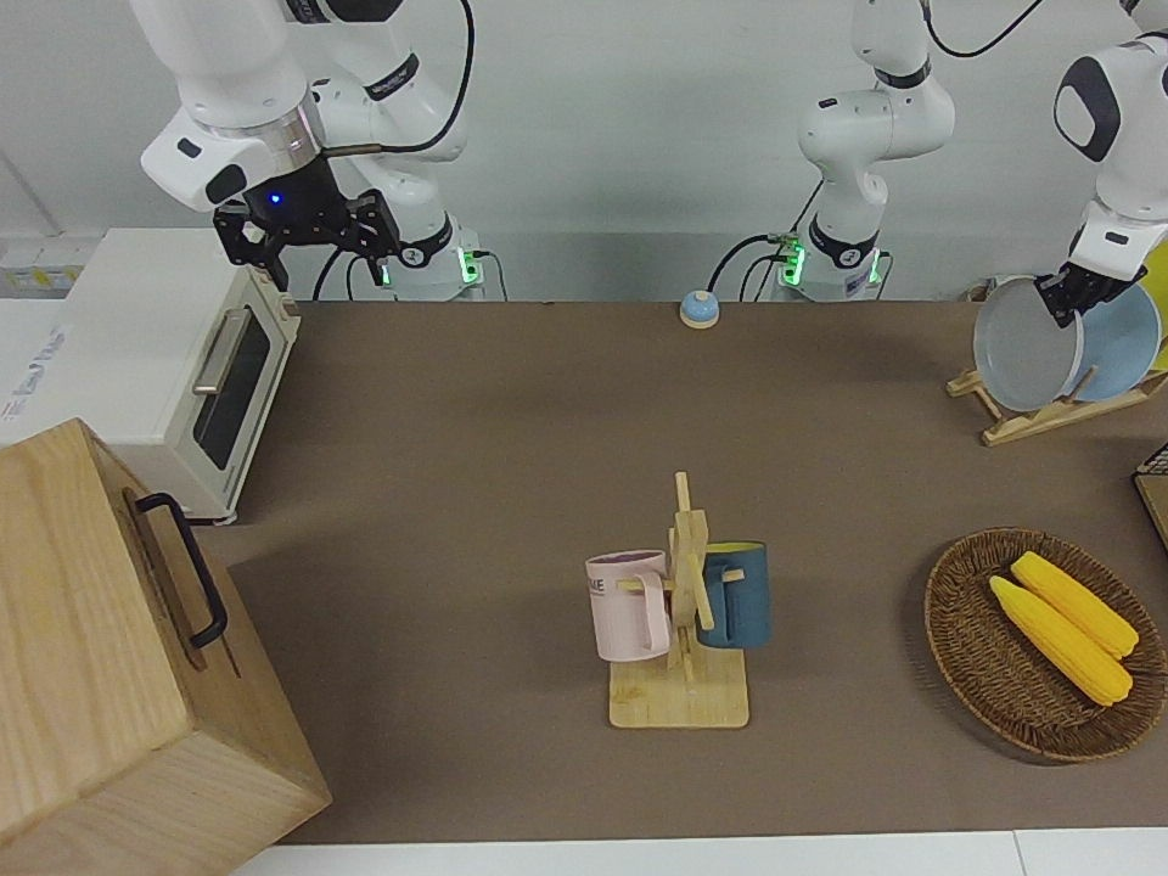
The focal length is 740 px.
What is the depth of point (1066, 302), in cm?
93.9
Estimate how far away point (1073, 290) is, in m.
0.905
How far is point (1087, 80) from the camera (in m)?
0.747
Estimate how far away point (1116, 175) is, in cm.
75.3
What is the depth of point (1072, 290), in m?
0.905
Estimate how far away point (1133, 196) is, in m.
0.751
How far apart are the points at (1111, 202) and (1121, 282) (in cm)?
18.2
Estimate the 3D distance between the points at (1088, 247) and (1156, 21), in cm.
25.4
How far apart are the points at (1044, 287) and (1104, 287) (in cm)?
7.1
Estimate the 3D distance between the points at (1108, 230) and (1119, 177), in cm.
5.6
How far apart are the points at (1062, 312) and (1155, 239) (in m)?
0.186
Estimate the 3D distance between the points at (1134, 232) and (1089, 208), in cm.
5.2
